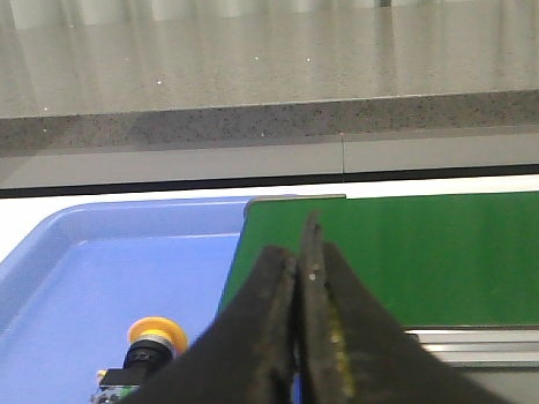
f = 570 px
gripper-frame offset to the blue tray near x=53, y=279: 197 millimeters left / 193 millimeters down / 313 millimeters forward
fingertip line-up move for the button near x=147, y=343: 89 millimeters left / 161 millimeters down
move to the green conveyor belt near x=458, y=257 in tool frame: 103 millimeters right / 113 millimeters down / 209 millimeters forward
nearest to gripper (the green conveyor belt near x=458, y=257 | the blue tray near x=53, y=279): The green conveyor belt
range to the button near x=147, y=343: 351 millimeters
